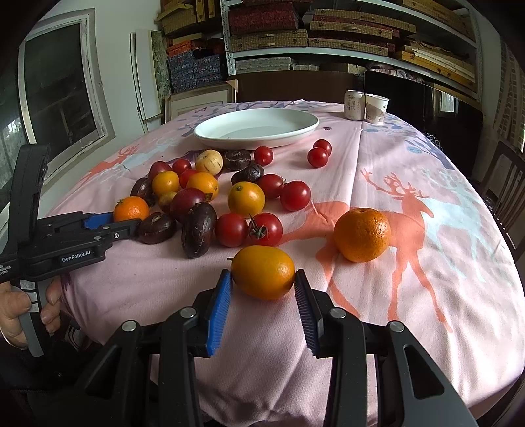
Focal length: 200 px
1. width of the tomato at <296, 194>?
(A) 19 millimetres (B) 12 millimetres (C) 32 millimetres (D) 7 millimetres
(C)
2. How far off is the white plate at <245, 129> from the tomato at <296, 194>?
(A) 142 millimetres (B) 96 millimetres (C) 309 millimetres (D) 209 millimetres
(C)
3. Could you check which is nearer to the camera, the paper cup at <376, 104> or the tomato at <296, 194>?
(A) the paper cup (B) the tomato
(B)
